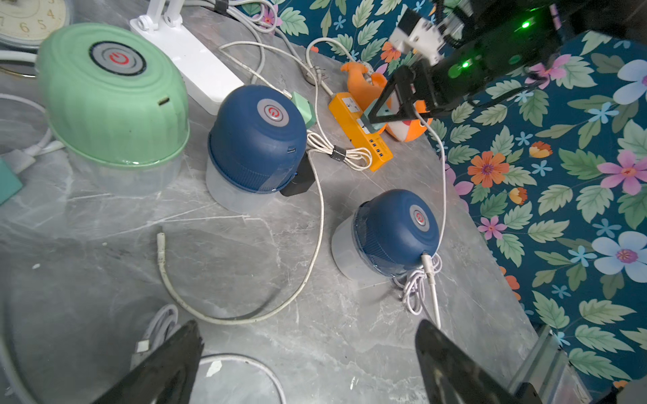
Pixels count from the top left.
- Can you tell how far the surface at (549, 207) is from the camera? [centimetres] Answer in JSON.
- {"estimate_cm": 51.5}
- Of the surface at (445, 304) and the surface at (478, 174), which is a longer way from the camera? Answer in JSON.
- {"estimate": "surface at (478, 174)"}
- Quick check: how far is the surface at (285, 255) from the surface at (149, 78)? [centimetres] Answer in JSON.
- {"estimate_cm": 19.8}
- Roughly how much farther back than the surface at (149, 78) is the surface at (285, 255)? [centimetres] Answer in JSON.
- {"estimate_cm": 11.8}
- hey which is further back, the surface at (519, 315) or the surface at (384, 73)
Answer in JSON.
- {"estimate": "surface at (384, 73)"}
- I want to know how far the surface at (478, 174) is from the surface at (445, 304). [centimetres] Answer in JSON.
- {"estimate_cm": 40.8}
